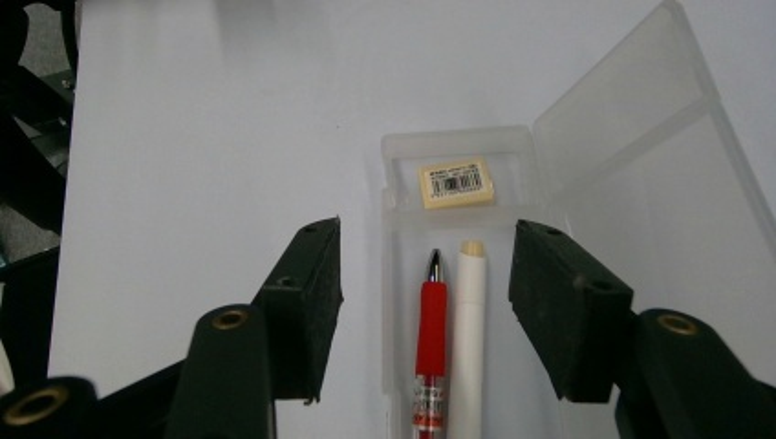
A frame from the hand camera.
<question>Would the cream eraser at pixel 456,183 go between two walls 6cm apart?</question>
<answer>Yes.</answer>
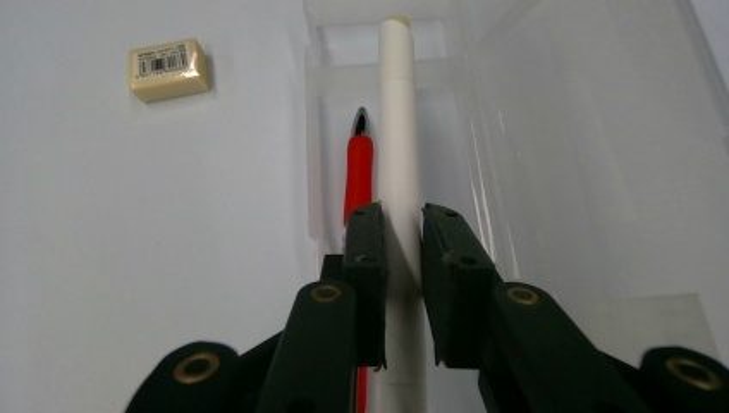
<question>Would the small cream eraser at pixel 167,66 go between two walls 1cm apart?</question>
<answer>No.</answer>
